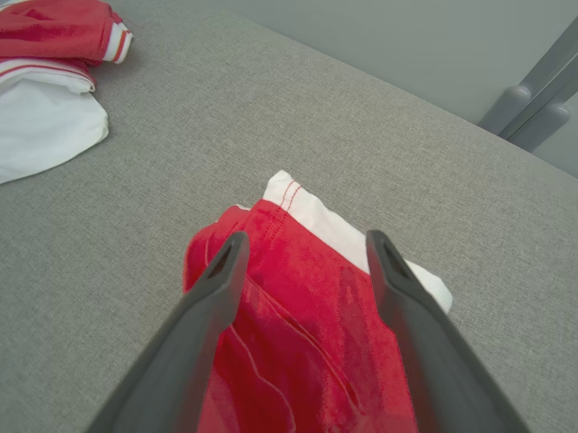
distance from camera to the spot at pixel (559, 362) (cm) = 19
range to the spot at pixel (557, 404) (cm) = 18
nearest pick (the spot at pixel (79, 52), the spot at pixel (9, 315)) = spot at pixel (9, 315)
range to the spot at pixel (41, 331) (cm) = 20
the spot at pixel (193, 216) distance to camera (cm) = 23
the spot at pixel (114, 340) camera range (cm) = 20
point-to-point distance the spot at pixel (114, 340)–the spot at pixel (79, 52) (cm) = 23
